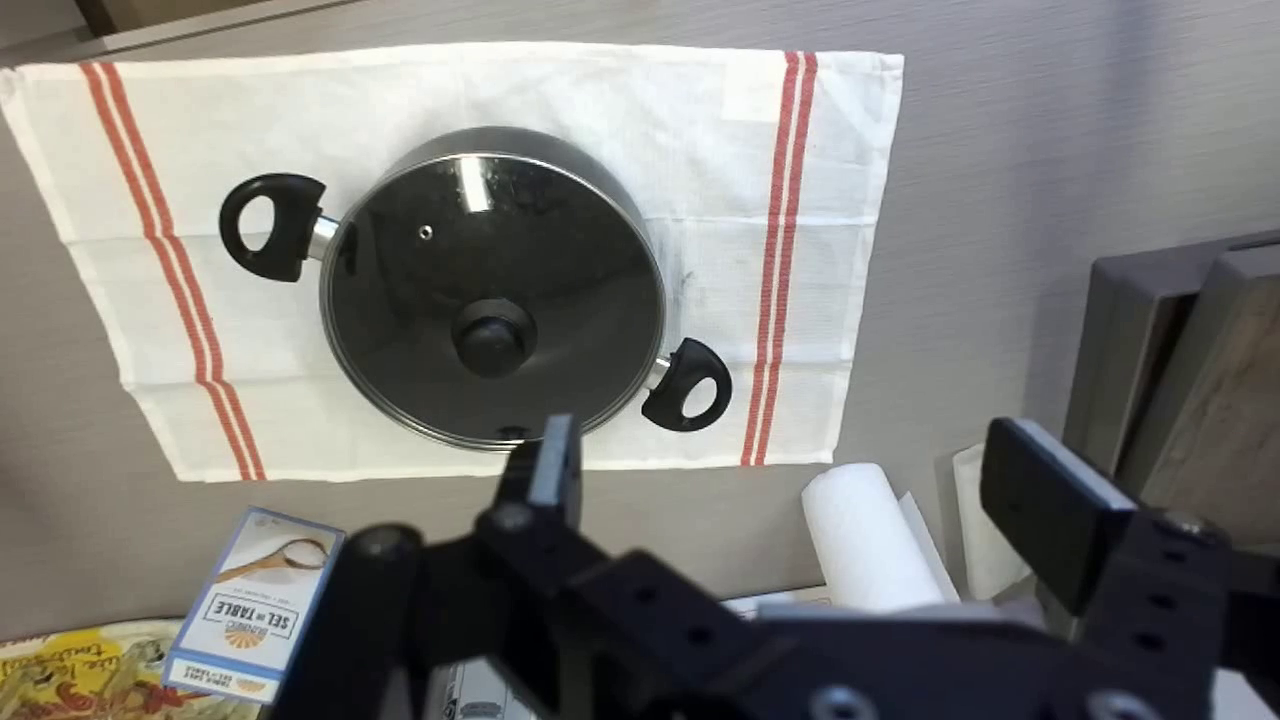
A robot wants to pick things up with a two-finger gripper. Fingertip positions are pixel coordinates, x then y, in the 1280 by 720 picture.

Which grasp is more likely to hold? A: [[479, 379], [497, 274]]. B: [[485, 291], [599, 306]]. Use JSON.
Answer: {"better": "A", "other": "slips"}

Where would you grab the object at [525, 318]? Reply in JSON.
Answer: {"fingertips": [[440, 315], [551, 339]]}

